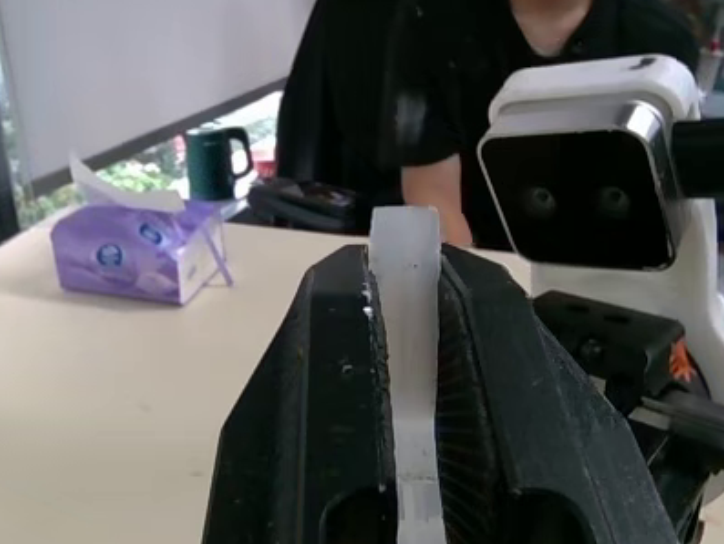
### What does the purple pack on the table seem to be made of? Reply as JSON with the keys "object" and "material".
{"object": "purple pack", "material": "soft plastic wrapping"}

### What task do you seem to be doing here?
I seem to be holding a pale strip between my gripper's jaws, though what it's for isn't clear.

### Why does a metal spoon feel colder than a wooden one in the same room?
Metal conducts heat away from your hand faster than wood does.

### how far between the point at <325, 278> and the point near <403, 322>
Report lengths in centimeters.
About 1.2 centimeters.

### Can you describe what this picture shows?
A dark gripper holds a pale, flat strip in front of a light-coloured table with a purple tissue pack on it, while a person in black sits behind and a white device with a dark front panel stands to the right.

